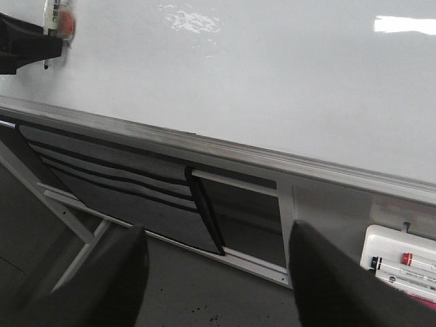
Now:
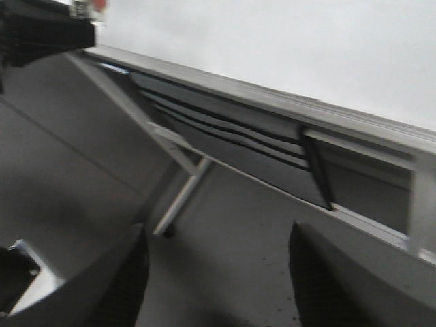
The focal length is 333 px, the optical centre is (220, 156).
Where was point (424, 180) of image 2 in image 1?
[286, 202]
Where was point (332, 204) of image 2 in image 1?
[223, 248]
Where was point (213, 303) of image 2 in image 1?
out of view
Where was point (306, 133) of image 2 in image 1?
[192, 173]
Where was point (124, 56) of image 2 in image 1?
[9, 103]
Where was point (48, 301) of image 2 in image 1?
on the gripper
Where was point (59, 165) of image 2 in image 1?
out of view
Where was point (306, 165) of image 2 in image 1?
[195, 206]
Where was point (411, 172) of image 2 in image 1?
[277, 199]
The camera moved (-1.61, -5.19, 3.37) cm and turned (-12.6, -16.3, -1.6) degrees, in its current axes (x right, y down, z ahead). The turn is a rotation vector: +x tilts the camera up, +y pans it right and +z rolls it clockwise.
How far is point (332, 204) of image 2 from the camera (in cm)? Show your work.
Same point in image 1: (223, 248)
Lens distortion: small
Without the rotation = (223, 248) rotated by (12.6, 16.3, 1.6) degrees = (317, 176)
Parallax in y = 176 - 204 = -28 px
Pixels from centre = 176 - 156 = 20 px
Depth = (focal length * move down - pixels from centre * move ahead) / parallax = (333 * (-5.19) - 20 * 3.37) / (-28) = (-1728.27 - 67.4) / (-28) = -1795.67 / (-28) = 64.1 cm
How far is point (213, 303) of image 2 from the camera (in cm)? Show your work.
Same point in image 1: out of view, so can't triangulate
Depth ~ 112.7 cm
